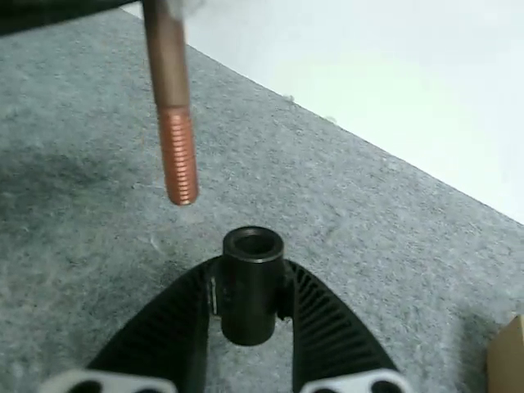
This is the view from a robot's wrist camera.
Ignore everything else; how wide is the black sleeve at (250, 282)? 2.6 cm
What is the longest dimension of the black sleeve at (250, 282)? 3.9 cm
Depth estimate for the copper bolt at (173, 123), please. 9.8 cm
